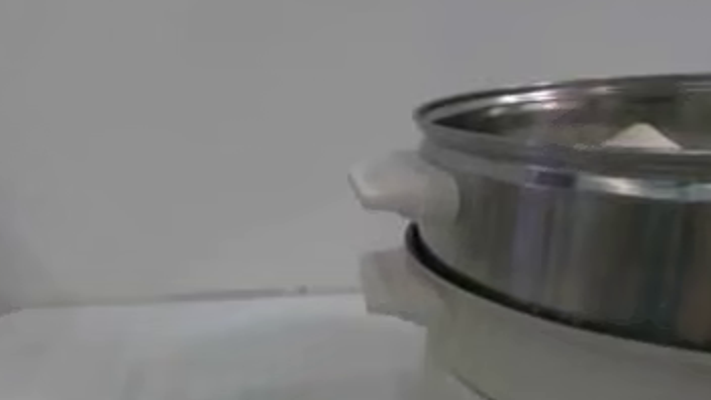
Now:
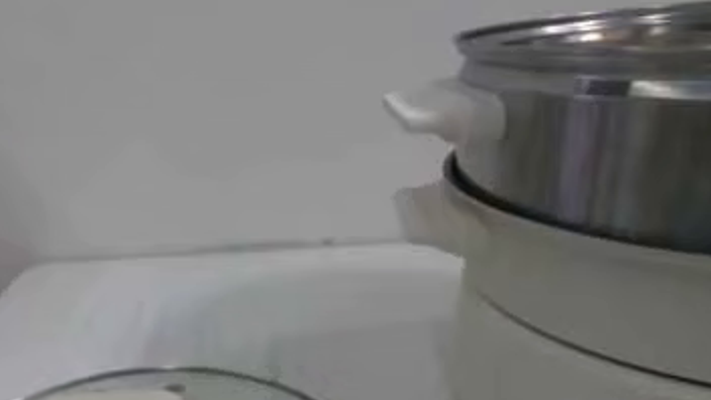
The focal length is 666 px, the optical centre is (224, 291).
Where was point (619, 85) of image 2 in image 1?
[565, 178]
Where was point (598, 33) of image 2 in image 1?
[554, 102]
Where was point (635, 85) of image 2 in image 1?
[580, 179]
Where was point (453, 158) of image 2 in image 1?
[414, 227]
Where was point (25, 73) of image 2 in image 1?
[3, 123]
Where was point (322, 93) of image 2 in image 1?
[295, 147]
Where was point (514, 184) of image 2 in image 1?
[469, 261]
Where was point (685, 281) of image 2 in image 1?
[629, 364]
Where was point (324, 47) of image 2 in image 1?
[297, 103]
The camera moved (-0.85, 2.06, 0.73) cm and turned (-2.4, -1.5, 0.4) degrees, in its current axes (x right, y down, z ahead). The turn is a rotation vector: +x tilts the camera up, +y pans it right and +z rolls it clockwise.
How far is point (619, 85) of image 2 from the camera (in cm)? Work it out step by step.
In image 1: (565, 178)
Lens distortion: small
Corrected for the turn = (565, 178) rotated by (2.4, 1.5, -0.4) degrees = (589, 145)
Disparity in y = 145 - 85 = 60 px
Pixels from centre = 145 - 291 = -146 px
Depth = (focal length * move down - pixels from centre * move ahead) / disparity = (666 * 2.06 - (-146) * 0.73) / 60 = (1371.96 - (-106.58)) / 60 = 1478.54 / 60 = 24.6 cm
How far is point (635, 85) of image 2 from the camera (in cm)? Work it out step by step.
In image 1: (580, 179)
Lens distortion: small
Corrected for the turn = (580, 179) rotated by (2.4, 1.5, -0.4) degrees = (605, 146)
Disparity in y = 146 - 85 = 61 px
Pixels from centre = 146 - 291 = -145 px
Depth = (focal length * move down - pixels from centre * move ahead) / disparity = (666 * 2.06 - (-145) * 0.73) / 61 = (1371.96 - (-105.85)) / 61 = 1477.81 / 61 = 24.2 cm
